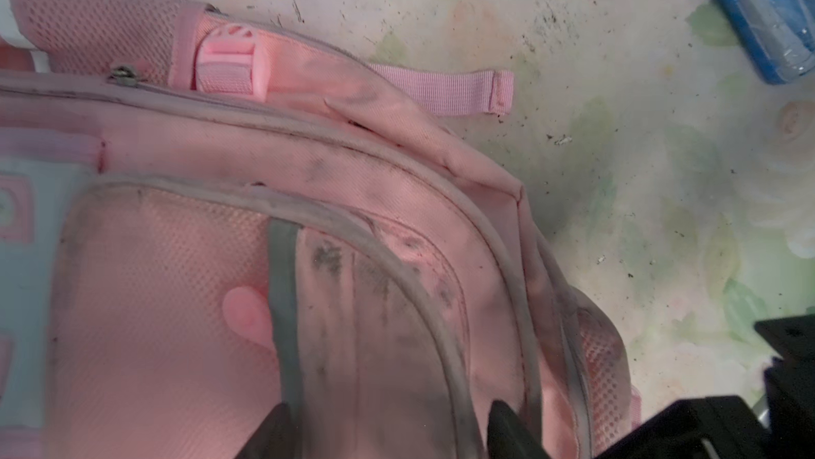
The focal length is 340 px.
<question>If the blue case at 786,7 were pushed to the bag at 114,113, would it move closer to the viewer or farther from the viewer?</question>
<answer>closer</answer>
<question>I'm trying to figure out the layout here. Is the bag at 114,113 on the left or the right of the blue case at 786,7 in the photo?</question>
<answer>left</answer>
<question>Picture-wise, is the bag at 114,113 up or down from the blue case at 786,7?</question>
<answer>down</answer>
